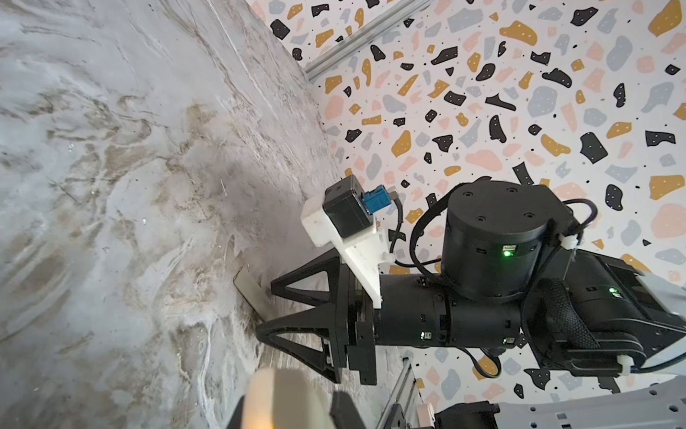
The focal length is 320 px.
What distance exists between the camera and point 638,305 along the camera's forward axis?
0.263 metres

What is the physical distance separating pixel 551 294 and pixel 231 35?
0.483 m

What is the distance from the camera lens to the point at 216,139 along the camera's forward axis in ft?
1.071

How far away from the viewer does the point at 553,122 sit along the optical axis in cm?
75.6

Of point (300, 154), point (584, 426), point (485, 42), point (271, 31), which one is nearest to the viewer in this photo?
point (584, 426)

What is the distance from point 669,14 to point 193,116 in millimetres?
883

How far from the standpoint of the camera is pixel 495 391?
72.7 centimetres

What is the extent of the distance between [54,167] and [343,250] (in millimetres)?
183

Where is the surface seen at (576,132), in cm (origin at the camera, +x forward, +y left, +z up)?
(74.7, -45.7, 15.2)

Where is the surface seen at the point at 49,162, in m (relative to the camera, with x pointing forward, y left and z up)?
(0.157, 0.164, 0.028)

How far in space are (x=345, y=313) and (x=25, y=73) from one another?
249 millimetres

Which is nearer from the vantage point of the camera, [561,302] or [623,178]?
[561,302]

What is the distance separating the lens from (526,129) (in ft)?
2.513

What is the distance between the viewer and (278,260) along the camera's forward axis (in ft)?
1.179

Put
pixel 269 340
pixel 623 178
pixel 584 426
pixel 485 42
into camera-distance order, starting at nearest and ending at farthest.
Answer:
pixel 269 340 → pixel 584 426 → pixel 623 178 → pixel 485 42

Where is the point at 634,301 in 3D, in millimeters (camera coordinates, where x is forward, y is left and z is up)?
(264, -202, -59)

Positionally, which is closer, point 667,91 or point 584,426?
point 584,426

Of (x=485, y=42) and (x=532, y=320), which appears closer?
(x=532, y=320)

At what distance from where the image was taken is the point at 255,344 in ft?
0.881

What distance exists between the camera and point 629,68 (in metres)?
0.734

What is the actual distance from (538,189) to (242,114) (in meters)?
0.325

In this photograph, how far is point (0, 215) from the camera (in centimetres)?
12.7

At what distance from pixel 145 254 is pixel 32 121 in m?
0.093
